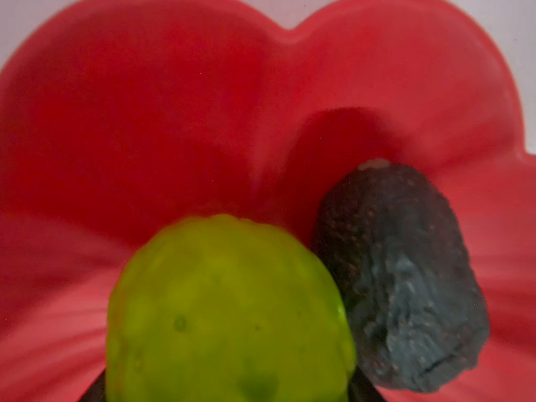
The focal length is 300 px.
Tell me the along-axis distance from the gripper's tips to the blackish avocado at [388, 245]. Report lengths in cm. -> 1.9
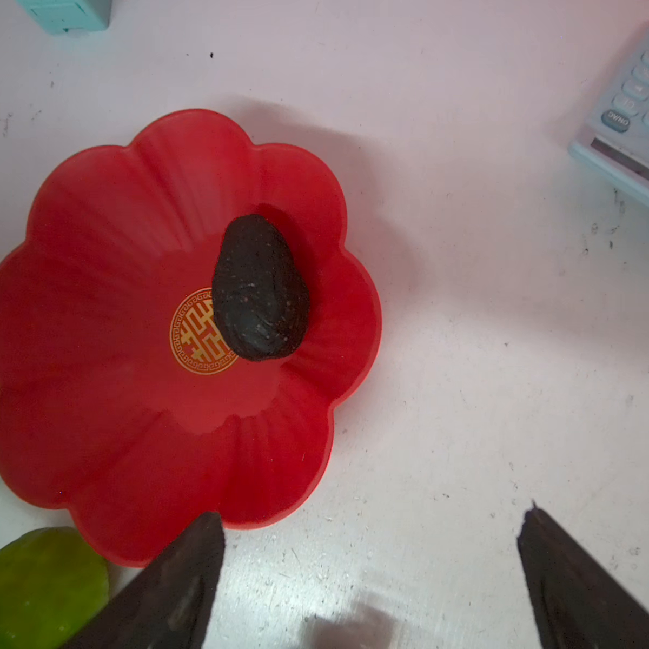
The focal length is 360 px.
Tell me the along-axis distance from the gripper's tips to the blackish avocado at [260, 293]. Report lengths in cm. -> 13.5
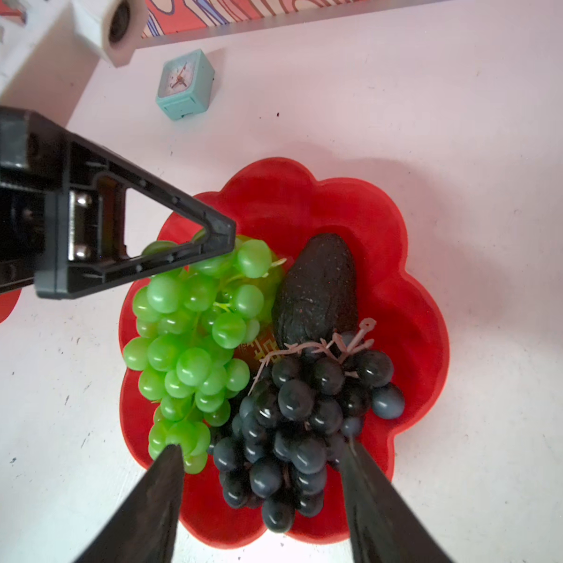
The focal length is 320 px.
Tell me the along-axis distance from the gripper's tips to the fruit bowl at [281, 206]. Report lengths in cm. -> 20.9
